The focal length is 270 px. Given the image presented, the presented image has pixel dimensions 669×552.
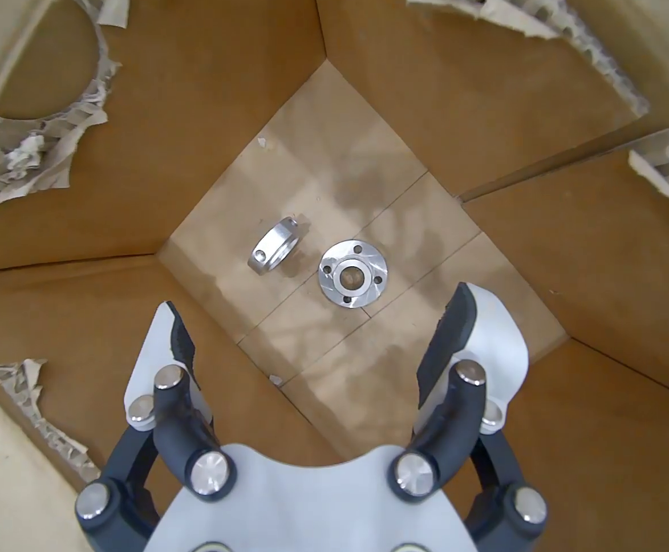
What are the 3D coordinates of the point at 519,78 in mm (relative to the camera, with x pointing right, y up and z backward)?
(63, 67, -90)

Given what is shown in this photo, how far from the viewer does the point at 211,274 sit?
0.25 m

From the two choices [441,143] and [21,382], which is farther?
[441,143]

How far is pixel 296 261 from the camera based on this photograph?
237 mm

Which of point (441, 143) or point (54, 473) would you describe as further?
point (441, 143)

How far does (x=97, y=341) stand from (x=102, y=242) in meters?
0.06

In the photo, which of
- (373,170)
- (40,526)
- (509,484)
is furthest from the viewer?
(373,170)

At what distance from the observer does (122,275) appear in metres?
0.20

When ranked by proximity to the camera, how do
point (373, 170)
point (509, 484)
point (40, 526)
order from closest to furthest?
point (509, 484) < point (40, 526) < point (373, 170)

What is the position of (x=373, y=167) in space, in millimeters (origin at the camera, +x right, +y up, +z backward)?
(31, 83, -217)

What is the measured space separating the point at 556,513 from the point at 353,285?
18.3 centimetres

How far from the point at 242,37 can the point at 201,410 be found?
0.16 meters

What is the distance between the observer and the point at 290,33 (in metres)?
0.15

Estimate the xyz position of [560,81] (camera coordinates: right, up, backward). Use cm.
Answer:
(6.9, 5.9, -7.8)

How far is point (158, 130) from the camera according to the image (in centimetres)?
13.3

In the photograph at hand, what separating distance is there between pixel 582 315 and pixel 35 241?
12.52 inches

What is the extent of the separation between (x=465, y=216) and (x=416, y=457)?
196mm

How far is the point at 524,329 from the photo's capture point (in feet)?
0.74

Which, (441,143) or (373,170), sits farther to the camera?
(373,170)

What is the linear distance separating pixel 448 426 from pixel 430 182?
0.19 m

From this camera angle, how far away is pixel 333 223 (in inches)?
8.97

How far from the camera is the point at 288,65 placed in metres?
0.17

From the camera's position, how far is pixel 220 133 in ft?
0.58
